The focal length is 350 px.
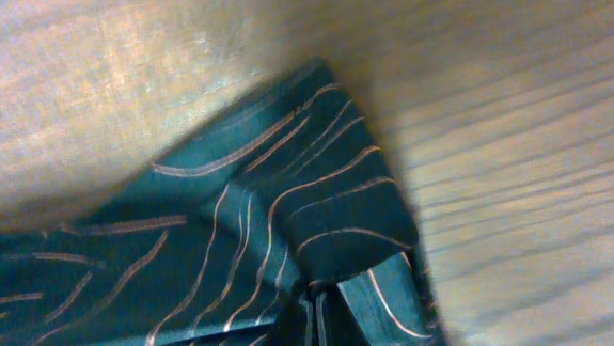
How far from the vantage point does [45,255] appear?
16.1 centimetres

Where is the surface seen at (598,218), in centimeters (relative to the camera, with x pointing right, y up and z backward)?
(11.4, -1.8, -13.2)

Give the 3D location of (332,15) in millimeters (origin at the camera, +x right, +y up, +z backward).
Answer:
(9, 54, -120)

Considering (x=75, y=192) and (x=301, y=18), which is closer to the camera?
(x=301, y=18)

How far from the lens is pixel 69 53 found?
0.133 metres

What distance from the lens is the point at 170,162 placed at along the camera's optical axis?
5.60 inches

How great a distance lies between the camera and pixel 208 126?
13.6 centimetres

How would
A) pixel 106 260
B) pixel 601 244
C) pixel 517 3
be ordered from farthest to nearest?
pixel 106 260 → pixel 601 244 → pixel 517 3

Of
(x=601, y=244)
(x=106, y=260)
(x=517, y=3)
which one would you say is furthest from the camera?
(x=106, y=260)

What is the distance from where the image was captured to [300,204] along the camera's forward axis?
0.456ft

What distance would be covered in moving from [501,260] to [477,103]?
0.067 metres

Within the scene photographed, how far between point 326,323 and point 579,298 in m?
0.137

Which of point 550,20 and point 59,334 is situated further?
point 59,334

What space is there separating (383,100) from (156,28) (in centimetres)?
8.7

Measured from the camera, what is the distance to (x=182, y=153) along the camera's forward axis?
0.461 ft

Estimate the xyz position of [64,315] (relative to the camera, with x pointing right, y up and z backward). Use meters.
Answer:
(-0.115, -0.068, -0.164)

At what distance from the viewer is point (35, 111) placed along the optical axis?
14.1cm

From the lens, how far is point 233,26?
124mm

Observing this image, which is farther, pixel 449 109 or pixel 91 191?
pixel 91 191

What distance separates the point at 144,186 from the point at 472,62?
5.37 inches

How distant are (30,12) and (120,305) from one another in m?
0.126

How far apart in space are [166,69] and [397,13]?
8.6 cm

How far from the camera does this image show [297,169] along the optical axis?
13.6 centimetres
